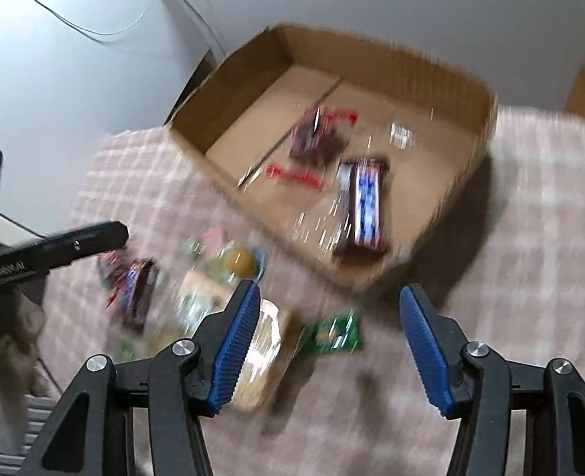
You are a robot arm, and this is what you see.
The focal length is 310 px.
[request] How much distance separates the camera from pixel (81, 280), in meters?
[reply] About 0.356 meters.
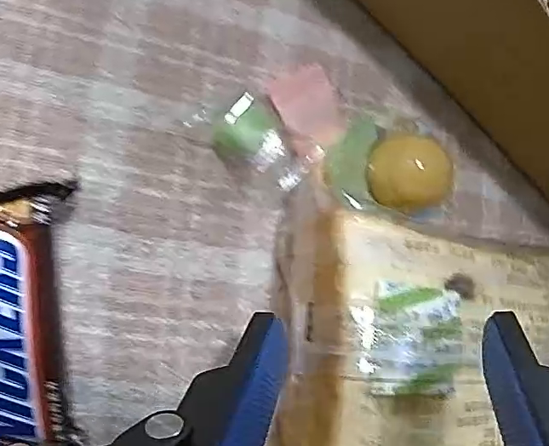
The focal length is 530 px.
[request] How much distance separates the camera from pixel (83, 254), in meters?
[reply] About 0.130 meters.
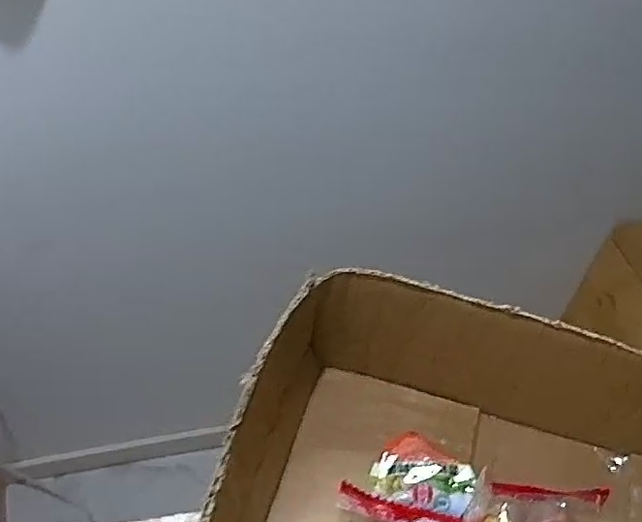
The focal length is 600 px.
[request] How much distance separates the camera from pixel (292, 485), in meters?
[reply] About 0.234 meters.
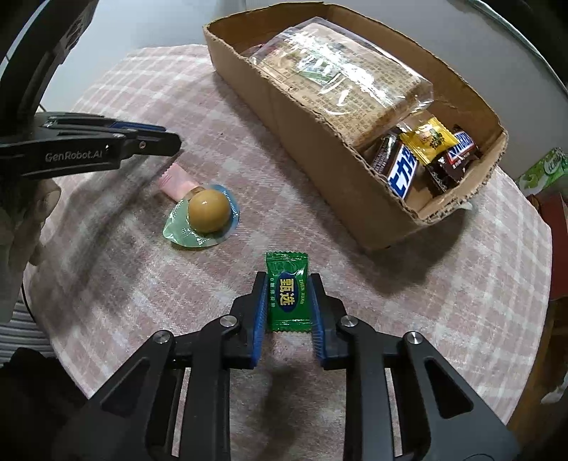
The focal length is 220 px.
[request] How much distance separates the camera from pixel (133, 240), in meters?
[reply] About 0.132 meters.
